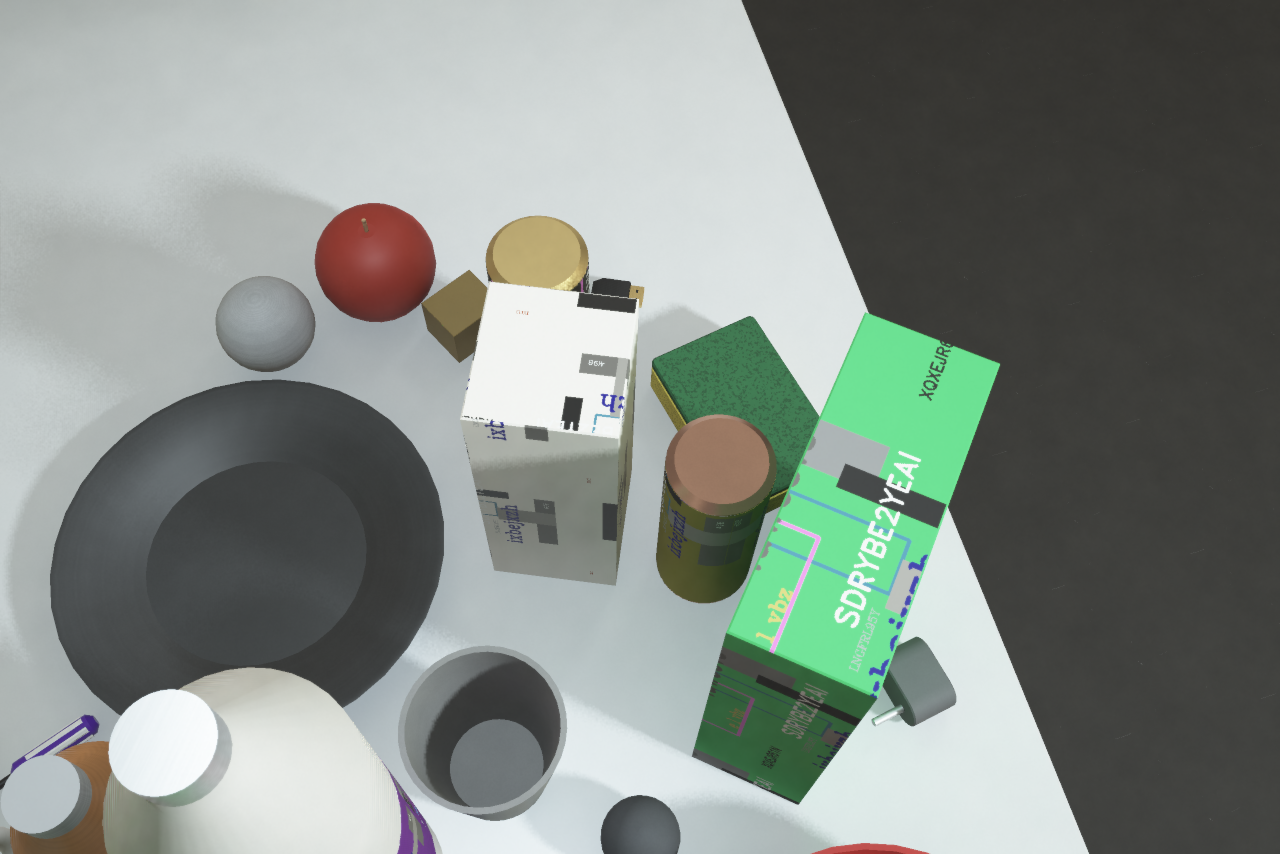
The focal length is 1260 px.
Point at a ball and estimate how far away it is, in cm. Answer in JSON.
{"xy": [640, 827], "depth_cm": 60.8}
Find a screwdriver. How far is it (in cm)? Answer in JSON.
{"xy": [60, 741], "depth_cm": 64.8}
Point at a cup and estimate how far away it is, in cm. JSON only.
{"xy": [483, 732], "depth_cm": 66.3}
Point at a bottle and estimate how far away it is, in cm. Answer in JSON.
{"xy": [252, 775], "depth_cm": 38.0}
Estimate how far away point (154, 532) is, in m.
0.709
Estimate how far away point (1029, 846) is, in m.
0.647
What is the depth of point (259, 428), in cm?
73.3
